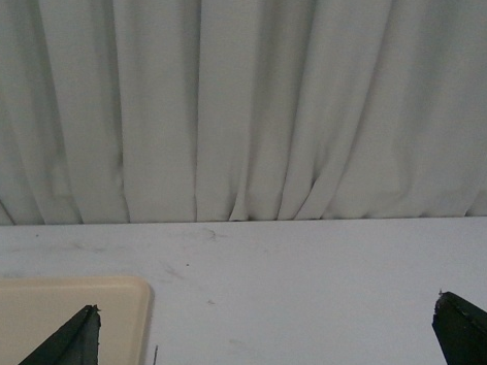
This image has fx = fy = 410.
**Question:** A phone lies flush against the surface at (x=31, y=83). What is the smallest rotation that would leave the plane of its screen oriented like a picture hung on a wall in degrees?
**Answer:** 3°

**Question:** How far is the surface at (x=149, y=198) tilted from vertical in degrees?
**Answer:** 12°

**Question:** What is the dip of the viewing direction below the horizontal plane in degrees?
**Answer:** 26°

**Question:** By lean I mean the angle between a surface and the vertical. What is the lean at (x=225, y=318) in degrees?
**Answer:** 90°

